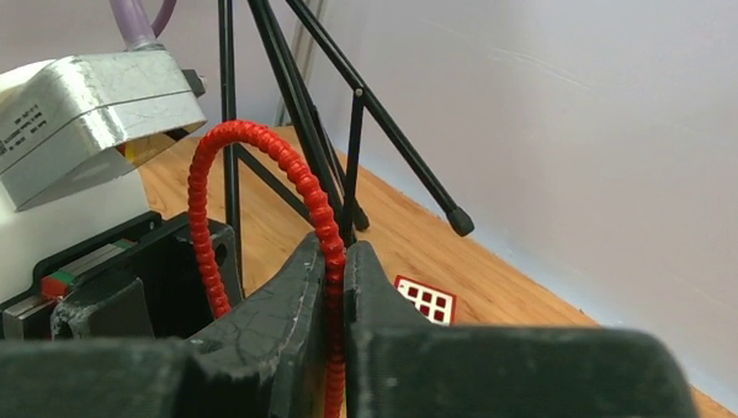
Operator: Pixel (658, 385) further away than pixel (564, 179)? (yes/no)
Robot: No.
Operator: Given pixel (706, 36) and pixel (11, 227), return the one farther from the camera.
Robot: Pixel (706, 36).
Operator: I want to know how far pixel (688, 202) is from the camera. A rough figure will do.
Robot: 22 inches.
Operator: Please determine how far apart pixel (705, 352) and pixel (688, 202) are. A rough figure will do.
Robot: 6 inches.
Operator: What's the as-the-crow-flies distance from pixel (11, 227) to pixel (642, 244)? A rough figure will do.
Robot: 24 inches.
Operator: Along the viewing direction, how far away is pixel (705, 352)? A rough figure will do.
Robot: 23 inches.
